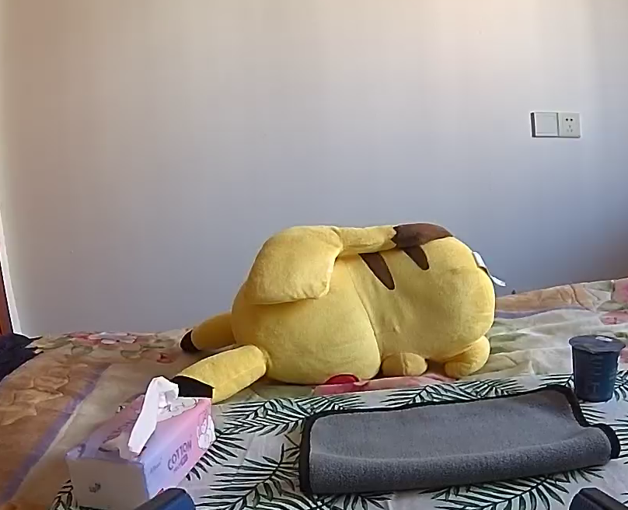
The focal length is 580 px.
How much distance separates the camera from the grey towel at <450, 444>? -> 0.510 m.
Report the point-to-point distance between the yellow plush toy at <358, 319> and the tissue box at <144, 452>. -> 0.399 m.
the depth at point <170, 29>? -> 1.747 m.
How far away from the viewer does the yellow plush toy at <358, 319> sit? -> 0.790 m.
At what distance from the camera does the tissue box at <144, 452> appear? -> 0.457 m.
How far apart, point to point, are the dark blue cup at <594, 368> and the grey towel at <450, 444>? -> 0.213 m.
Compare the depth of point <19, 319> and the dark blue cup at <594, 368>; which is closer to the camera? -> The dark blue cup at <594, 368>.
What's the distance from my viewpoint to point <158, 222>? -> 1.829 m.
